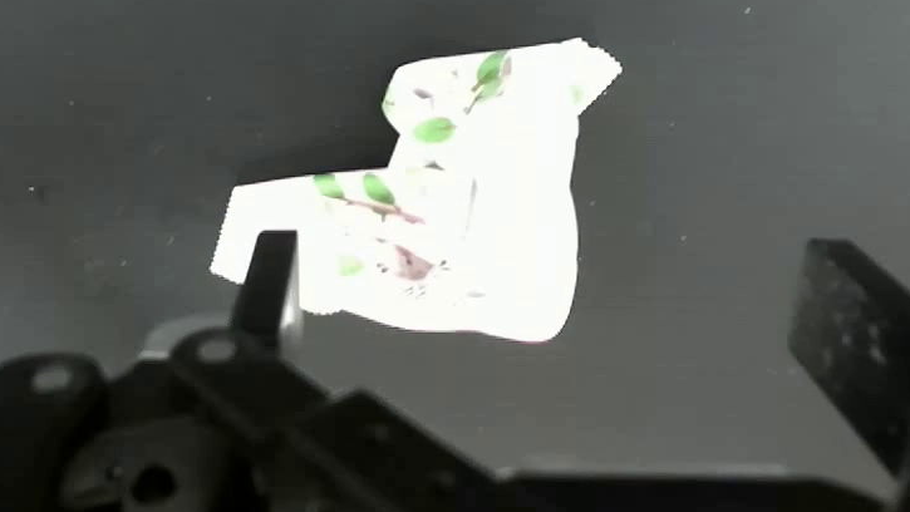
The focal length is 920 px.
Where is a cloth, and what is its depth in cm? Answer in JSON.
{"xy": [493, 232], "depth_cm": 34.8}
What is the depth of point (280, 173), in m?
0.449
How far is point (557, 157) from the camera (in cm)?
36.4
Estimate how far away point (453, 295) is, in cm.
35.8
